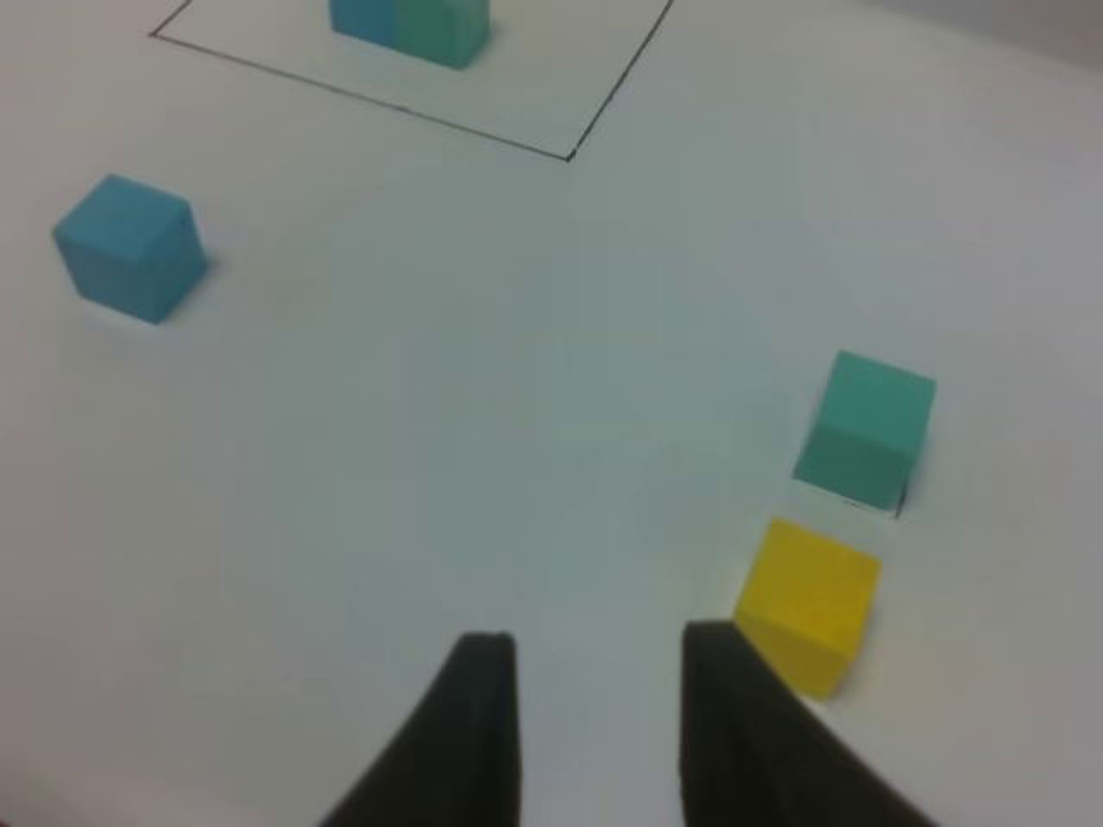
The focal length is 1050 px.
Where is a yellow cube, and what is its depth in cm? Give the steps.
Location: (805, 598)
Edge pixels: (744, 585), (862, 635)
Size in the image = sqrt((862 - 744)^2 + (635 - 585)^2) = 128 px
Physical size ≈ 4.2 cm
Distance from the camera = focal length * physical size / size in the image = 1050 * 4.2 / 128 = 34.5 cm
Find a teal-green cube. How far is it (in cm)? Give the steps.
Location: (859, 455)
Edge pixels: (844, 495), (892, 367)
Size in the image = sqrt((892 - 844)^2 + (495 - 367)^2) = 137 px
Physical size ≈ 5.5 cm
Distance from the camera = focal length * physical size / size in the image = 1050 * 5.5 / 137 = 42.2 cm
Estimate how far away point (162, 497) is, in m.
0.408
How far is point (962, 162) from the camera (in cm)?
57.2
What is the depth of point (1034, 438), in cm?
45.8
